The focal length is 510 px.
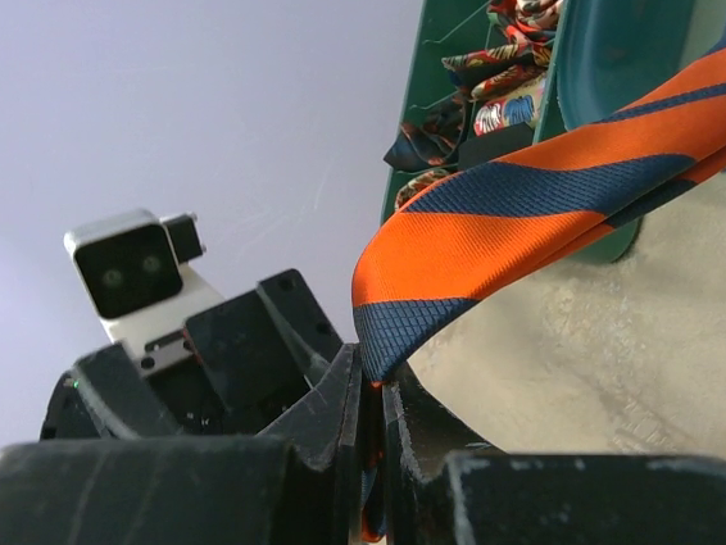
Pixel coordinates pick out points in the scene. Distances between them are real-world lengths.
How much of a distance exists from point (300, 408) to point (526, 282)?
31.3 cm

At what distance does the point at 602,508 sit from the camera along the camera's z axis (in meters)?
0.03

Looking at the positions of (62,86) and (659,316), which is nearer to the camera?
(659,316)

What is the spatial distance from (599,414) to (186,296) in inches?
9.32

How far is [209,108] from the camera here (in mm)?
562

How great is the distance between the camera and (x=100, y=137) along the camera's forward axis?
1.803ft

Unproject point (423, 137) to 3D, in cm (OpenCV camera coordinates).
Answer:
(5.0, -10.9, 41.4)

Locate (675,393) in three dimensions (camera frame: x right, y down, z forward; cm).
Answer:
(15.3, 5.9, 23.9)

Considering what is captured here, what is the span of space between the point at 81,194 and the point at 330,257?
0.937ft

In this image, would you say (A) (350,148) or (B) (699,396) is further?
(A) (350,148)

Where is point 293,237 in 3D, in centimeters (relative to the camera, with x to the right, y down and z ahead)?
(-8.5, -4.2, 62.1)

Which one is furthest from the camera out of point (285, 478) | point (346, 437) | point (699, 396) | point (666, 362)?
point (666, 362)

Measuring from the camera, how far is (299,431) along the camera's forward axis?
8.3 cm

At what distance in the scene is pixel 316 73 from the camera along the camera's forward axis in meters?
0.57

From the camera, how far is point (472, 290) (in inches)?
4.48

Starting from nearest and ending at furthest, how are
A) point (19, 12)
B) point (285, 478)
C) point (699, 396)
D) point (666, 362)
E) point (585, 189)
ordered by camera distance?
point (285, 478) < point (585, 189) < point (699, 396) < point (666, 362) < point (19, 12)

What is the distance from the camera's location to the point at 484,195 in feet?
0.41

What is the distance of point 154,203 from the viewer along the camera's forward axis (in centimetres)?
57.8

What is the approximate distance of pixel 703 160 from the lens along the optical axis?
4.63 inches

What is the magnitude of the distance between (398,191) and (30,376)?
495mm

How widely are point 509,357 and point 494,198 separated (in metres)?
0.28

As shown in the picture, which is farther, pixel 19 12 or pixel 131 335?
pixel 19 12

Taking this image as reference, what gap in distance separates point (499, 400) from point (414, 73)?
0.962 feet
